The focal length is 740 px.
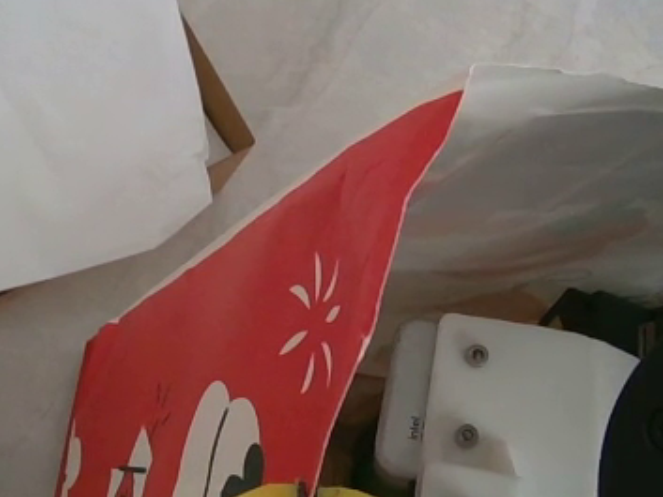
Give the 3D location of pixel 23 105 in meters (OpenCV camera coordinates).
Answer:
(-0.126, -0.058, 0.297)

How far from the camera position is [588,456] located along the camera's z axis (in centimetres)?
17.1

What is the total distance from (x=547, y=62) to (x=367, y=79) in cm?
13.8

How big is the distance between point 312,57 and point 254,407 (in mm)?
317

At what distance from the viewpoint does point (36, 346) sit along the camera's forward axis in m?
0.317

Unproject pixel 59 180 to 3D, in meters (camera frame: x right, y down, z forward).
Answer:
(-0.109, -0.027, 0.290)

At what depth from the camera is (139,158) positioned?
0.292 m

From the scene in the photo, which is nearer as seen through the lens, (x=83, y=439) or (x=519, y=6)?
(x=83, y=439)

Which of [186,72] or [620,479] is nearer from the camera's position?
[620,479]

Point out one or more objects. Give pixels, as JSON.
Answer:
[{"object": "bag", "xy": [222, 362]}]

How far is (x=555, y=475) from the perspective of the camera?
6.69 inches

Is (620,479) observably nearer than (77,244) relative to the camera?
Yes

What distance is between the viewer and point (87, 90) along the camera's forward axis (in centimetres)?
30.1

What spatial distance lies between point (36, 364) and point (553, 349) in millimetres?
228

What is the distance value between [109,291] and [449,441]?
8.21 inches

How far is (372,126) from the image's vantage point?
419 millimetres

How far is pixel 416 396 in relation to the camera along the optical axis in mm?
182

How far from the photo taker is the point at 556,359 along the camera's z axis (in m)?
0.179
